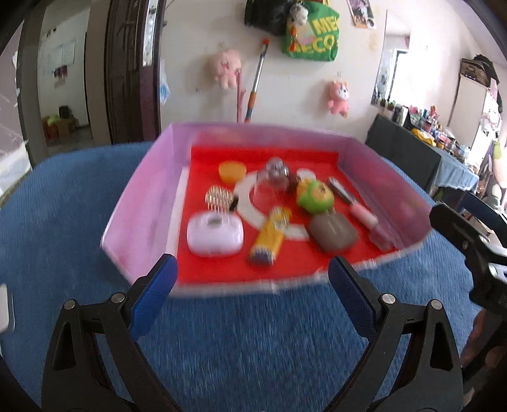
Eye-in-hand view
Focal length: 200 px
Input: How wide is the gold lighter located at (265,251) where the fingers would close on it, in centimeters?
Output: 2.3
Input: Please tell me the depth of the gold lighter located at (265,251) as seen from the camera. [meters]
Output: 0.167
